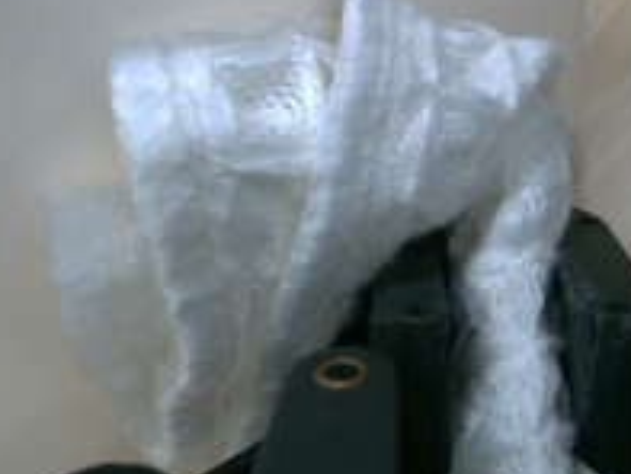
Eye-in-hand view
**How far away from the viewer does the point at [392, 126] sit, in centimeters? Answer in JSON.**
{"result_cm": 8.0}

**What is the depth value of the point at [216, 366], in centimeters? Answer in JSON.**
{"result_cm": 8.6}

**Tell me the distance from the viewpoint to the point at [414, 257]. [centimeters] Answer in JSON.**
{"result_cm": 8.8}

